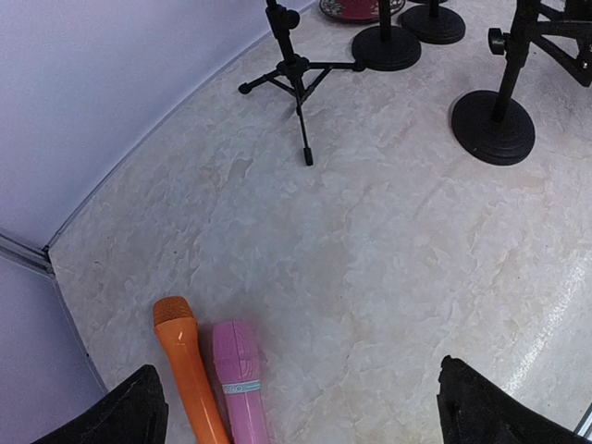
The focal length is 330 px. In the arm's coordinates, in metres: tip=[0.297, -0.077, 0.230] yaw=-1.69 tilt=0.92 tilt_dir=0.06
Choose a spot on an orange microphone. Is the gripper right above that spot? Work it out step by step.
Orange microphone: at (190, 362)
Going straight down, the gripper lands at: (354, 371)
Offset right in the picture: about -0.159 m
Offset up in the picture: about 0.009 m
Picture right, in the arm's axes = (cos(yaw), sin(yaw)) = (cos(-1.69), sin(-1.69)) = (-0.119, -0.993)
Picture up, in the arm's axes = (-sin(yaw), cos(yaw)) = (0.993, -0.119)
Move = offset right * picture right + offset up * picture up = -0.159 * (-0.119, -0.993) + 0.009 * (0.993, -0.119) = (0.028, 0.157) m
Target = tip + move = (0.297, -0.077) + (0.028, 0.157) = (0.325, 0.080) m
Length of the move = sqrt(0.028^2 + 0.157^2) = 0.159 m
Lined up (within 0.02 m)? 0.159 >= 0.02, so no
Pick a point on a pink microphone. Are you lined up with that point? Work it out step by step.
Pink microphone: at (240, 379)
Going straight down, the gripper lands at: (354, 371)
Offset right in the picture: about -0.101 m
Offset up in the picture: about -0.005 m
Picture right, in the arm's axes = (cos(yaw), sin(yaw)) = (cos(-1.69), sin(-1.69)) = (-0.119, -0.993)
Picture up, in the arm's axes = (-sin(yaw), cos(yaw)) = (0.993, -0.119)
Move = offset right * picture right + offset up * picture up = -0.101 * (-0.119, -0.993) + (-0.005) * (0.993, -0.119) = (0.007, 0.101) m
Target = tip + move = (0.297, -0.077) + (0.007, 0.101) = (0.304, 0.024) m
Length of the move = sqrt(0.007^2 + 0.101^2) = 0.101 m
Lined up (within 0.02 m)? 0.101 >= 0.02, so no
